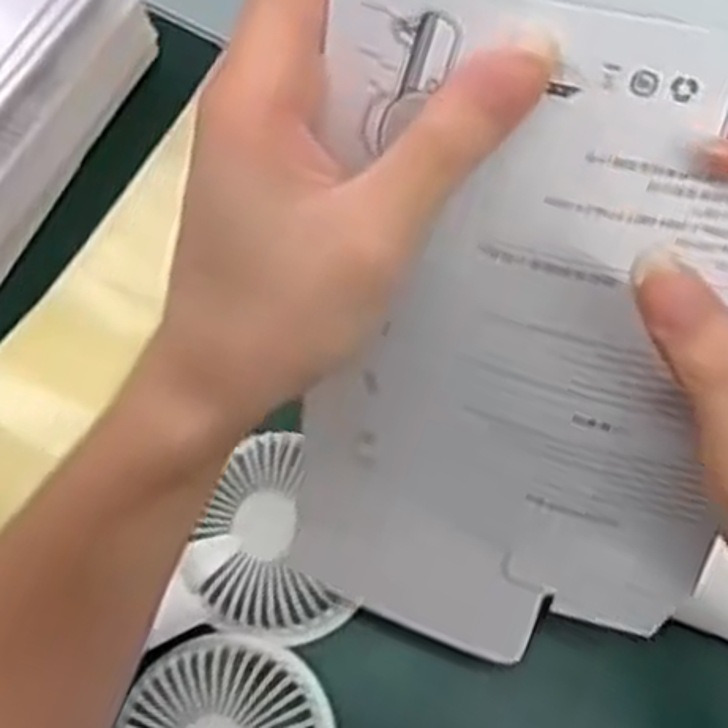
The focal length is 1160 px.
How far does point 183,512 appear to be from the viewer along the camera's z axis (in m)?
0.36

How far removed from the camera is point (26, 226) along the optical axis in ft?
1.81

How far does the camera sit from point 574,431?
1.131 ft

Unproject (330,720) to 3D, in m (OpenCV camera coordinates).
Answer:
(-0.013, 0.149, 0.501)

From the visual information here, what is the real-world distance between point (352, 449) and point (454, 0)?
6.58 inches

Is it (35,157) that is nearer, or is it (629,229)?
(629,229)

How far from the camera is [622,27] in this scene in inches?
10.32

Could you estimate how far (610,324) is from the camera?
318 mm

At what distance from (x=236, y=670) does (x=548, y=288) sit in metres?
0.24

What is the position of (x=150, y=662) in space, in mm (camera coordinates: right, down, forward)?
(-85, 119, 487)

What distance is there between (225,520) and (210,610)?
38 mm

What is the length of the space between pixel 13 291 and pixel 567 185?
0.35 meters

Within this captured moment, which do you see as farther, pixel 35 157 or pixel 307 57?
pixel 35 157

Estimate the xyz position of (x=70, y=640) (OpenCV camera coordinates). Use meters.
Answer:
(-0.094, 0.088, 0.392)

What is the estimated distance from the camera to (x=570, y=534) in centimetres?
37.6

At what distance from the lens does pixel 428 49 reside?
10.83 inches

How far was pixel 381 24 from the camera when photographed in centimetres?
27.6

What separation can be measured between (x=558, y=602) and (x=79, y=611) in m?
0.16

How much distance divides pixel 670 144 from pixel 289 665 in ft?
0.99

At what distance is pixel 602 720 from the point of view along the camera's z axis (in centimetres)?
52.0
